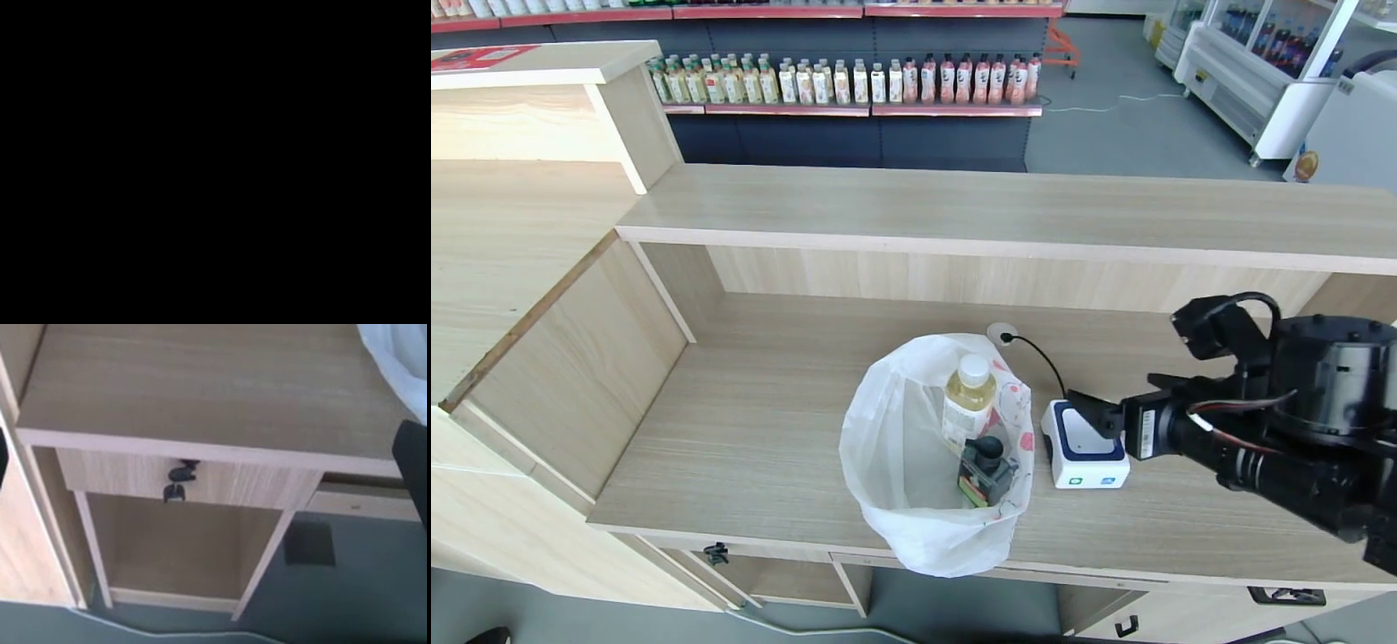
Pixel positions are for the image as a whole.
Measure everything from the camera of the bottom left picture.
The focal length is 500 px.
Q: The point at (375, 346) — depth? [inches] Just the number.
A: 20.4
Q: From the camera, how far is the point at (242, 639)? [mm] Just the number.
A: 1113
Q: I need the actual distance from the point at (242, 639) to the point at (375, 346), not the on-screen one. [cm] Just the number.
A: 76.4
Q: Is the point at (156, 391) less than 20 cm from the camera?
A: no
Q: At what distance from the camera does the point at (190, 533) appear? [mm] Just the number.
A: 1080
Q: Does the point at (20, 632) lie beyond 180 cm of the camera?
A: no
